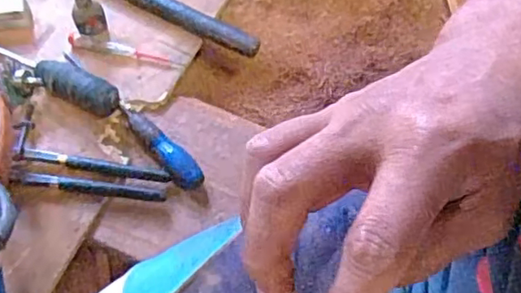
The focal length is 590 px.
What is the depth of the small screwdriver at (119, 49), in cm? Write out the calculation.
Edges: (67, 39), (185, 63)
Real span across the line of sight ≈ 13.8 cm
Span in the image = √((185 - 67)² + (63 - 39)²) = 120 px
Depth = focal length × real span / span in the image = 590 × 13.8 / 120 = 67.8 cm
